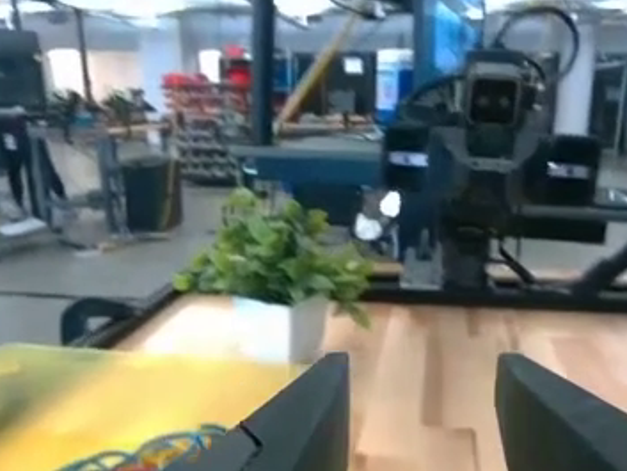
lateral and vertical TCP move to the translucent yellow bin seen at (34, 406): left by 27 cm and down by 18 cm
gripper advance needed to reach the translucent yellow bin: 28 cm
